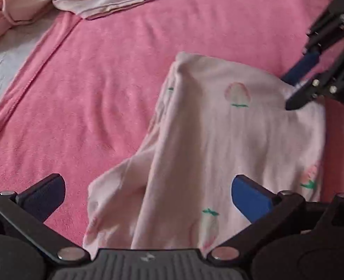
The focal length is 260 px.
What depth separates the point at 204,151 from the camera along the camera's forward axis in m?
0.238

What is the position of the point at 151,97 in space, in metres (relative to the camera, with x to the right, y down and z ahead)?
(-0.023, -0.047, 0.290)

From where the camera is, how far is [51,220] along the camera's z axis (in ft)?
0.768

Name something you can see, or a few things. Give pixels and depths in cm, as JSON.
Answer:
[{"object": "pink blanket", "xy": [113, 62], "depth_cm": 32.6}]

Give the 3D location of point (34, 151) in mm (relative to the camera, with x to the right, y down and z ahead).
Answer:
(-158, 16, 276)

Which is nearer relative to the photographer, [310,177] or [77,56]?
[310,177]

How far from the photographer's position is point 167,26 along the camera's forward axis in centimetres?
34.4

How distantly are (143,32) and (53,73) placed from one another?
140 millimetres

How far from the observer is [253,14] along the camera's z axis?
0.334 meters

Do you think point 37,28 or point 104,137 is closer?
point 104,137

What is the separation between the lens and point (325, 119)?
0.747 feet

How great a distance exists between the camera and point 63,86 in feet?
1.047

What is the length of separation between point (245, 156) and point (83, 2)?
14.70 inches

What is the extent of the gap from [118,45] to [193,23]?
111mm

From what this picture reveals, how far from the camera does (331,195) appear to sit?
0.208 metres

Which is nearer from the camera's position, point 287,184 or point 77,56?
point 287,184

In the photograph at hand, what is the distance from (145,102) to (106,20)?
18.6cm

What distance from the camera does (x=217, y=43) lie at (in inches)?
12.46
